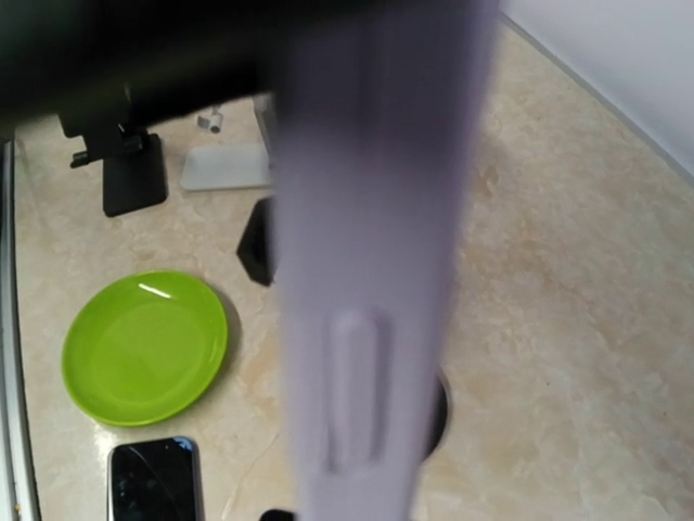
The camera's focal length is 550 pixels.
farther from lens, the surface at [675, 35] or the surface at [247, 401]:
the surface at [675, 35]
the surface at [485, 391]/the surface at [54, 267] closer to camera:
the surface at [485, 391]
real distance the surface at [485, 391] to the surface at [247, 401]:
19 centimeters
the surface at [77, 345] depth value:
46 centimeters
